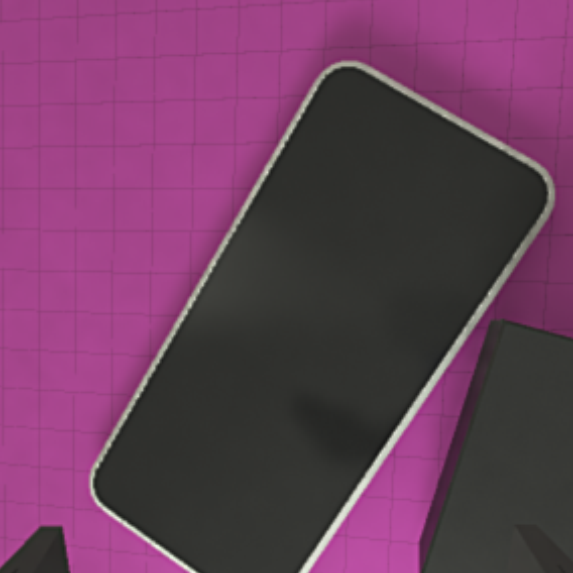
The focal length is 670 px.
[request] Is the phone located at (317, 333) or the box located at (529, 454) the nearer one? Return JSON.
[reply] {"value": "box"}
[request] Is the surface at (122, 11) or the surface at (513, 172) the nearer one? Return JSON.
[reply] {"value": "surface at (513, 172)"}
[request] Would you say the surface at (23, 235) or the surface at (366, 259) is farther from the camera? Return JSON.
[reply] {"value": "surface at (23, 235)"}
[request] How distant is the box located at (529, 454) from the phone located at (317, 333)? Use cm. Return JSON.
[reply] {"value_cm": 6.8}
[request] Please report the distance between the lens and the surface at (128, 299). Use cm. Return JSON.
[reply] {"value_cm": 21.8}
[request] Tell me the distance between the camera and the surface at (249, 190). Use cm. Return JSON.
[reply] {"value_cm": 21.2}
